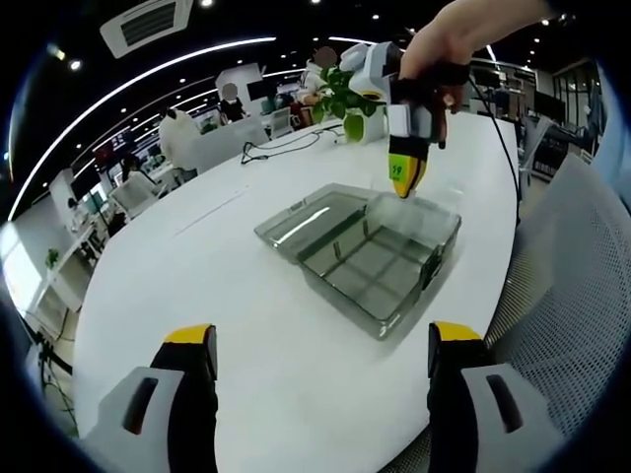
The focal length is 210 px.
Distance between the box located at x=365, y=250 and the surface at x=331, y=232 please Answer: They're about 5.3 centimetres apart.
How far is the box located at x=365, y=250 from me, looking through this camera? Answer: 25.7 centimetres.
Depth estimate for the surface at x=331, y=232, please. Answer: It's 23.7 centimetres away.
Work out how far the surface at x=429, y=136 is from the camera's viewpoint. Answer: Somewhere near 16.7 centimetres.
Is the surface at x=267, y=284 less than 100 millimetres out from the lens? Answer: No.
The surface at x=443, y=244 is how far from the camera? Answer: The camera is 17.4 centimetres from the surface at x=443, y=244.
